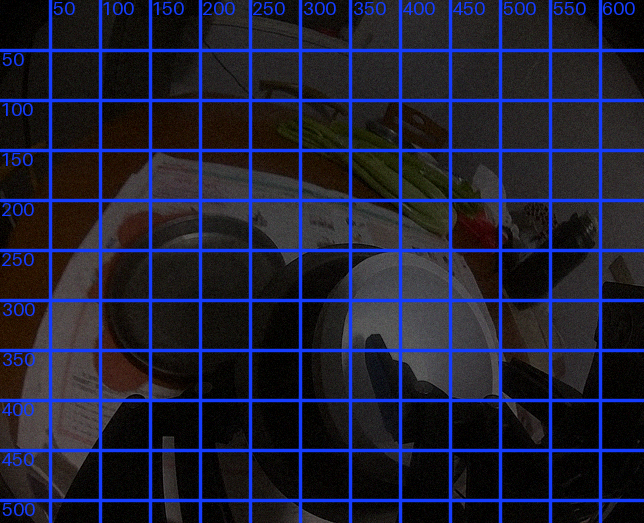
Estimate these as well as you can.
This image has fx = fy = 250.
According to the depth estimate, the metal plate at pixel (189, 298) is 17 cm from the camera.
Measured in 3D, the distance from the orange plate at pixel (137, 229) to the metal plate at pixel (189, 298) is 8 cm.
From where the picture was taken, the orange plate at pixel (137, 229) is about 17 cm away.
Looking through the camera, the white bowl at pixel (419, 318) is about 14 cm away.
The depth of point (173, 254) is 19 cm.
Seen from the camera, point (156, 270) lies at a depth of 18 cm.
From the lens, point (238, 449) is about 14 cm away.
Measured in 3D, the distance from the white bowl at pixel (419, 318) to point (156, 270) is 20 cm.
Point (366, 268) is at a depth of 10 cm.
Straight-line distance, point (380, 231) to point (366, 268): 28 cm.
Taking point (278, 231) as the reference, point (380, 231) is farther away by 8 cm.
